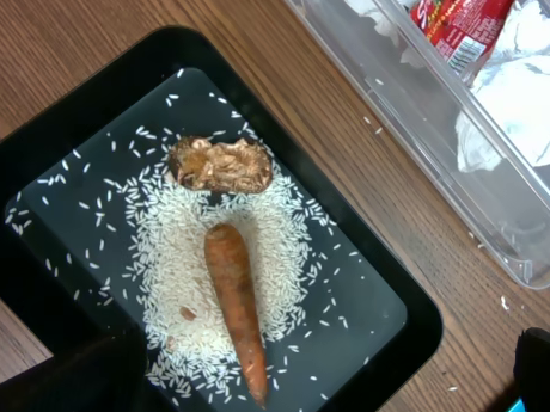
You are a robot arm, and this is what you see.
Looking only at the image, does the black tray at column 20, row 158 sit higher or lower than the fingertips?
Higher
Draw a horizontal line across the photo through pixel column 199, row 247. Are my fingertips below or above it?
Below
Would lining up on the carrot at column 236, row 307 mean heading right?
No
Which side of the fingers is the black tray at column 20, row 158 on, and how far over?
Left 191 mm
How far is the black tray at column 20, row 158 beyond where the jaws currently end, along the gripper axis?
154 mm
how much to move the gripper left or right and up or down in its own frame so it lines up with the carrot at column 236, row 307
Left 61 mm and down 93 mm
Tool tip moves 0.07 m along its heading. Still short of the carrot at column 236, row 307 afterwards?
Yes
